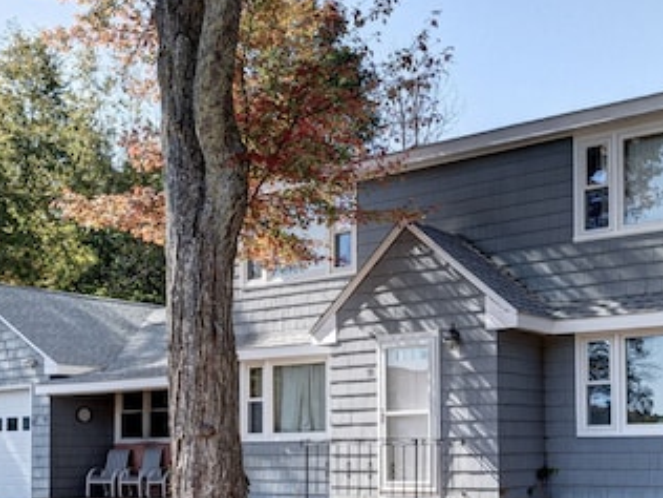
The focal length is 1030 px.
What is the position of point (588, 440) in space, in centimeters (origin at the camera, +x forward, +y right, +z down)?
(1175, 301, 224)

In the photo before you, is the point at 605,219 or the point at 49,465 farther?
the point at 49,465

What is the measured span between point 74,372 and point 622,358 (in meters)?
9.69

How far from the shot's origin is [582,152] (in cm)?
1232

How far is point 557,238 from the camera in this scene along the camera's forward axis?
12.5m

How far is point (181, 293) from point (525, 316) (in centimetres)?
384

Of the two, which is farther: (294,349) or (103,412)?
(103,412)

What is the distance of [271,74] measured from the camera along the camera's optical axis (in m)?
13.1

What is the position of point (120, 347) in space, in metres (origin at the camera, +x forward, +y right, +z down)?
(18.99, -3.83, 1.81)

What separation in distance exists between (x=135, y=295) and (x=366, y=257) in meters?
17.8

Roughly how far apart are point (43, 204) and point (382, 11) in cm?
1926

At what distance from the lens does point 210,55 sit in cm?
1052

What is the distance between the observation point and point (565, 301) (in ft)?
40.1

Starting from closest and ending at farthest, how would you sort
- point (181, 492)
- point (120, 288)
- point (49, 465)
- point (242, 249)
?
point (181, 492) → point (242, 249) → point (49, 465) → point (120, 288)

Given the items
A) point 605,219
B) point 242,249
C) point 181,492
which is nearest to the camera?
point 181,492

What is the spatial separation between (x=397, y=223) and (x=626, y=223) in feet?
9.14

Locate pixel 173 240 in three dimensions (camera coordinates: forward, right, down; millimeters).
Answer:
(10761, -1626, -81)

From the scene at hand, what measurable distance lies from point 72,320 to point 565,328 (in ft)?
35.6

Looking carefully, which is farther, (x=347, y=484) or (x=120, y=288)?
(x=120, y=288)

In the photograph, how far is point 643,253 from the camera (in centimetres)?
1168

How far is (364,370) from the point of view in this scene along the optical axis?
13.0 m

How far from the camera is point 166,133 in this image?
36.2 feet

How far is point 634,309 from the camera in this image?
11.5 m
